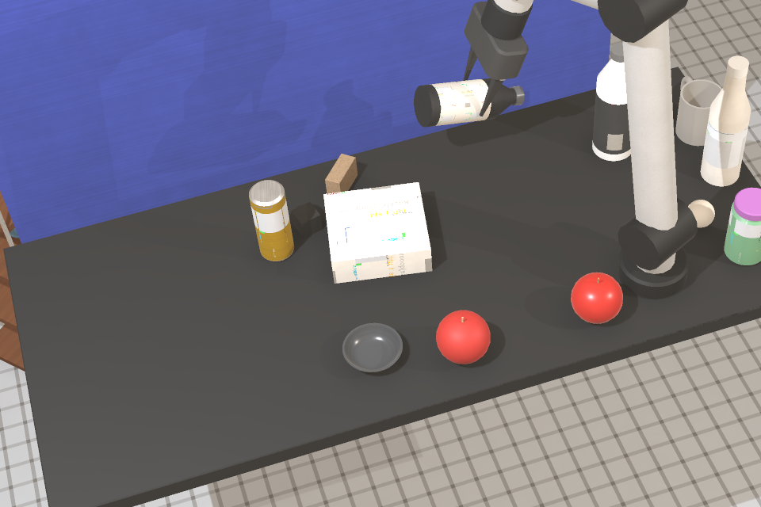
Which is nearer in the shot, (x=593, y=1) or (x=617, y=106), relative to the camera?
(x=593, y=1)

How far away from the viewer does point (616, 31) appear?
1750 mm

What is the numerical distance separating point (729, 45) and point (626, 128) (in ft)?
5.376

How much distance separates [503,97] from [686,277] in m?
0.400

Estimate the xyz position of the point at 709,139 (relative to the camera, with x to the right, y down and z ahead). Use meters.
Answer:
(0.502, -0.175, 2.128)

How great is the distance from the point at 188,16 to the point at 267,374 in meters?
0.681

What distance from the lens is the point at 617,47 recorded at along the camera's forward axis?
2.097m

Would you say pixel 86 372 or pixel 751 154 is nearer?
pixel 86 372

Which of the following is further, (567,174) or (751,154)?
(751,154)

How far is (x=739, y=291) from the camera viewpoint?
2044 millimetres

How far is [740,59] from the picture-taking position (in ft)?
6.657

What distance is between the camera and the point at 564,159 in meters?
2.241

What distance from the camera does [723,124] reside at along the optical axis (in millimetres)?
2083

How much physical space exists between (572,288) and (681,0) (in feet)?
1.547

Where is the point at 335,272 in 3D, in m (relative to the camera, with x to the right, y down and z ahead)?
(-0.067, 0.028, 2.084)

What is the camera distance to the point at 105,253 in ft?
7.142

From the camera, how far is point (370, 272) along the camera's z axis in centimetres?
209.4
